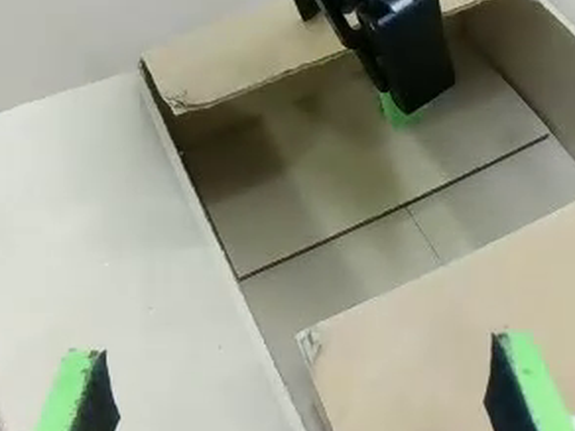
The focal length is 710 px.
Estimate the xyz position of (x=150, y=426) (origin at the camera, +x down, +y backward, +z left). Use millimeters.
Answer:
(95, -304, 60)

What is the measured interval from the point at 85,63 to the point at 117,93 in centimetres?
18.6

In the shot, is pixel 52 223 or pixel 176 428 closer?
pixel 176 428

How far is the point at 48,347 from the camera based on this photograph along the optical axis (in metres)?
0.325

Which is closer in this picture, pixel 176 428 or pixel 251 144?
pixel 176 428

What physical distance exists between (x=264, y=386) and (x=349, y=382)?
0.054m

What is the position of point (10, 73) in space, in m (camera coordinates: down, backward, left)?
(-0.124, -0.593, 0.247)

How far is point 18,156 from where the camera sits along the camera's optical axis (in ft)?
1.292

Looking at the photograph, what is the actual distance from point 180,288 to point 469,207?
21.4 cm

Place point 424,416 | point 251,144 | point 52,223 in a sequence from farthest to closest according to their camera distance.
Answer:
point 251,144 > point 52,223 > point 424,416

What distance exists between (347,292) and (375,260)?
1.11 inches

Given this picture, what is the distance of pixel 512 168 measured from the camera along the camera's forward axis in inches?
18.62

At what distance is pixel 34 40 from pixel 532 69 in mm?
434

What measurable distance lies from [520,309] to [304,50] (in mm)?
195

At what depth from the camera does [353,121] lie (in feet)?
1.680

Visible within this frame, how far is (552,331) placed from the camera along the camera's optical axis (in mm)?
277

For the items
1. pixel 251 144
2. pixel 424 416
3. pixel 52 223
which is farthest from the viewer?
pixel 251 144

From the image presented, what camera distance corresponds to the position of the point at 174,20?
0.597 meters

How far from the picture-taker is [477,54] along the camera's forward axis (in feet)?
1.740

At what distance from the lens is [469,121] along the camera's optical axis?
1.637 feet

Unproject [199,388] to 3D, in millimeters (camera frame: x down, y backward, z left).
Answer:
(79, -315, 39)

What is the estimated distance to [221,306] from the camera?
33.8cm

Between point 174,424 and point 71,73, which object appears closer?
point 174,424
